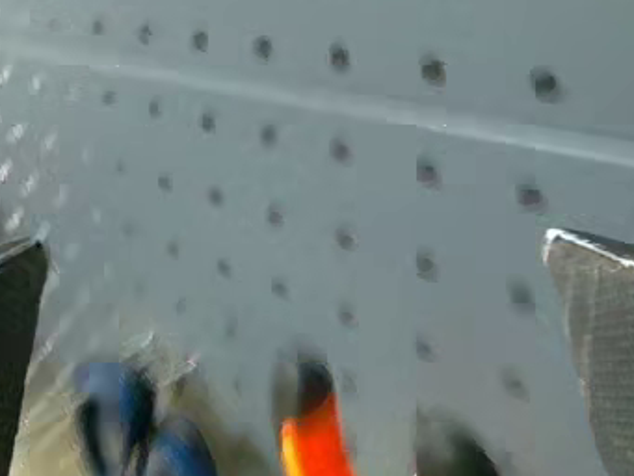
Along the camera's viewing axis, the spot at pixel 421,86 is 0.167 m out.
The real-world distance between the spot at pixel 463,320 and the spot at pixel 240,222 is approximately 0.076 m.
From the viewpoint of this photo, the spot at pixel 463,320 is 0.184 m away.
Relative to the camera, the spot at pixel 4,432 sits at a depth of 0.082 m.
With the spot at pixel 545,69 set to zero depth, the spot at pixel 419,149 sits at 0.025 m.
